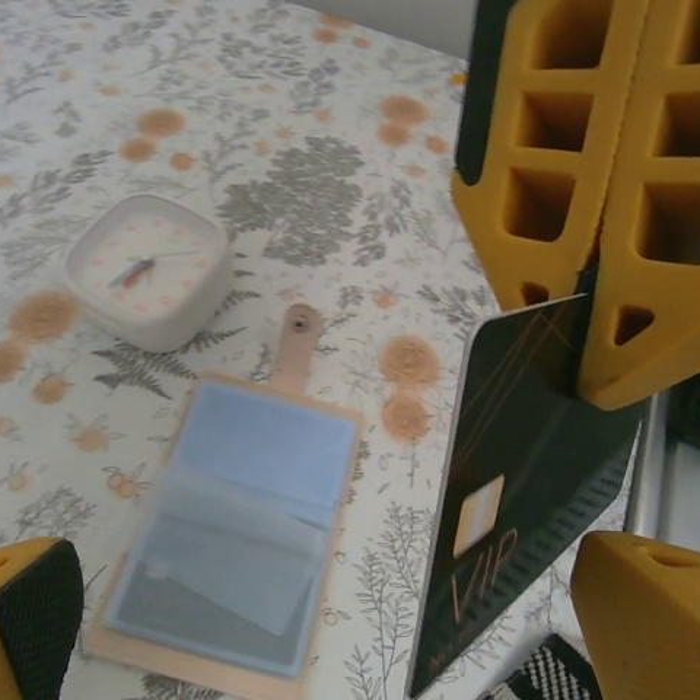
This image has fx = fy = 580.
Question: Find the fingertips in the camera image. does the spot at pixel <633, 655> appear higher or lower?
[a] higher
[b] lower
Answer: b

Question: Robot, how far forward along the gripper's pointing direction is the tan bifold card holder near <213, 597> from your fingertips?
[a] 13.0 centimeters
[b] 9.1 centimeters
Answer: a

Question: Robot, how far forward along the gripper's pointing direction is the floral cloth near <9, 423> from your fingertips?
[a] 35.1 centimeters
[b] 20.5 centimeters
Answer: b

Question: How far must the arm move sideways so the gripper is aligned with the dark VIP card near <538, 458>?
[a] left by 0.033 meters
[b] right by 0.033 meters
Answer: b

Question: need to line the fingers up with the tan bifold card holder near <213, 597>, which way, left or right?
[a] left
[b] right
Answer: a

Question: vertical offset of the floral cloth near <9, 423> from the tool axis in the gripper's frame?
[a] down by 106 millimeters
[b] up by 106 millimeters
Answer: a

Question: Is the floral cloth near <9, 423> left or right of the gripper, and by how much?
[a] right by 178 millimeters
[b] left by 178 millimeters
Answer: b

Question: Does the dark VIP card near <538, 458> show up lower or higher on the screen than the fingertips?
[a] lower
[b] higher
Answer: b

